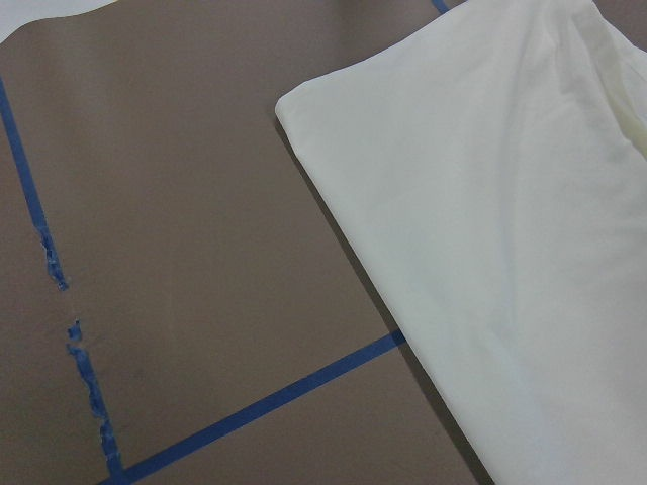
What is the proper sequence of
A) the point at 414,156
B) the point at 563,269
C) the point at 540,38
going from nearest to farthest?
the point at 563,269
the point at 414,156
the point at 540,38

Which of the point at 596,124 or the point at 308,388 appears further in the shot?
the point at 596,124

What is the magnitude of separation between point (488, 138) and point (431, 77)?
2.99 inches

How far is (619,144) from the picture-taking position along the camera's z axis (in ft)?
1.255

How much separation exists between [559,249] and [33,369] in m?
0.392

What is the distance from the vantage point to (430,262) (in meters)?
0.351

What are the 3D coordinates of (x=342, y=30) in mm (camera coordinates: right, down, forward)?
(17, -197, 432)

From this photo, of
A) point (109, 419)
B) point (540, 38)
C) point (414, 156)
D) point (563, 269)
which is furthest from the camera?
point (540, 38)

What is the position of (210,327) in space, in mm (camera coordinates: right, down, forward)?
(-82, 60, 341)

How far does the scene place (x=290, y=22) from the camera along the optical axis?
436 millimetres

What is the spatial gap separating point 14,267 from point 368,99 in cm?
31.4

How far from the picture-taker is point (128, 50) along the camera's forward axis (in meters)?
0.430

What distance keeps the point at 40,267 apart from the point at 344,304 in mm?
234

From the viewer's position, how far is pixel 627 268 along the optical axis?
346 mm

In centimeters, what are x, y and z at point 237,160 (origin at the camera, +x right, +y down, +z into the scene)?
(-7.2, -7.0, 38.7)

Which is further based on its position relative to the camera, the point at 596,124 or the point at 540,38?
the point at 540,38

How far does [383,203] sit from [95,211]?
0.752 feet

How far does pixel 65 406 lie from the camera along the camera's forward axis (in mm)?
324

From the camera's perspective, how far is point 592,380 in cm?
32.0

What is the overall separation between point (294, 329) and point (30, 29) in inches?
15.02

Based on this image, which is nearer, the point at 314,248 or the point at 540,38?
the point at 314,248

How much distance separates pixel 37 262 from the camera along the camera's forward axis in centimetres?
36.1

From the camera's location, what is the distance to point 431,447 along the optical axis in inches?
12.21
